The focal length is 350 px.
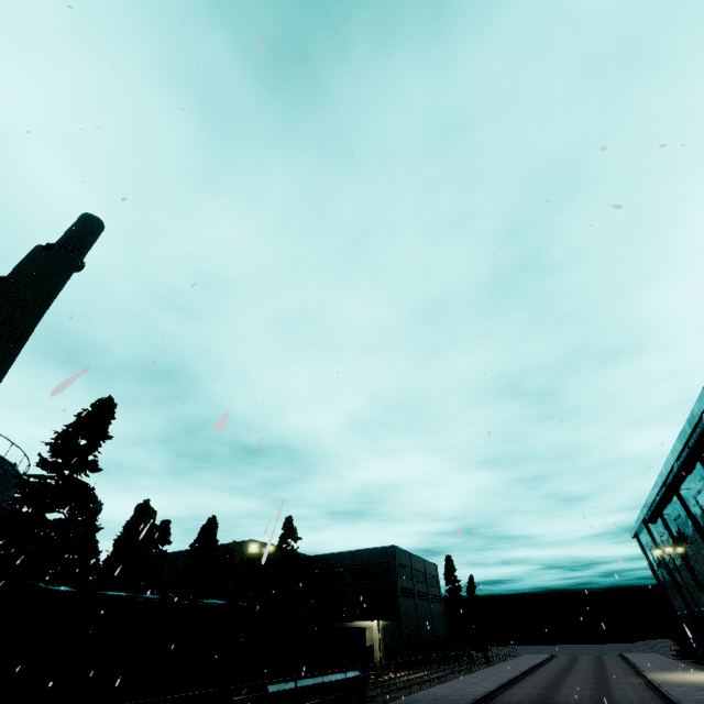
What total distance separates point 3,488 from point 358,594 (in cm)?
4988

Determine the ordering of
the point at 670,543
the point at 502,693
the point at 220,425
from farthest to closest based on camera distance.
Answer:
the point at 670,543 → the point at 502,693 → the point at 220,425

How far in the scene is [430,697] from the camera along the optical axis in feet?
83.1

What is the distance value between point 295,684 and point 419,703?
11289mm

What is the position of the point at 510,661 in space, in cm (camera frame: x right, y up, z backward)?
(2484, -4838, -5500)

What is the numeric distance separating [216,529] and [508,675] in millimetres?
35715

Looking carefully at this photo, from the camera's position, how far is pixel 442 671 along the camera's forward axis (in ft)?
140

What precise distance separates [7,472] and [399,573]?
53197 mm

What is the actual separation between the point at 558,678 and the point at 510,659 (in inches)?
1338

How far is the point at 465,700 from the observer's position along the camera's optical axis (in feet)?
78.7

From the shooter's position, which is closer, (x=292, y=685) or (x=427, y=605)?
(x=292, y=685)

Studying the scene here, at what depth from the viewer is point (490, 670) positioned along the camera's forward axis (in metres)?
42.9

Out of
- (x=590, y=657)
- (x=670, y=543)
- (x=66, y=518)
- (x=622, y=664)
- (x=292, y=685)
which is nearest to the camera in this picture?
(x=292, y=685)

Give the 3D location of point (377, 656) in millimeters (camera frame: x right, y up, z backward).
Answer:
(3208, -37749, -43688)

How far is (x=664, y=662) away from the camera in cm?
4497

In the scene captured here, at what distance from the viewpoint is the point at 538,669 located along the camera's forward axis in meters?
45.5

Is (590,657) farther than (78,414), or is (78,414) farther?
(590,657)

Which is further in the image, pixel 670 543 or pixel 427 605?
pixel 427 605

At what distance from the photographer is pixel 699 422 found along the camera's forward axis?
25.8 metres

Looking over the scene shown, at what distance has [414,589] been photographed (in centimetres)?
5981

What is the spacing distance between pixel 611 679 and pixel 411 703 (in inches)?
986

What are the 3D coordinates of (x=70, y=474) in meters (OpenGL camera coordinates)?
(-17.83, -7.78, -22.33)

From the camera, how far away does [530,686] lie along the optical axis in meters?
31.1
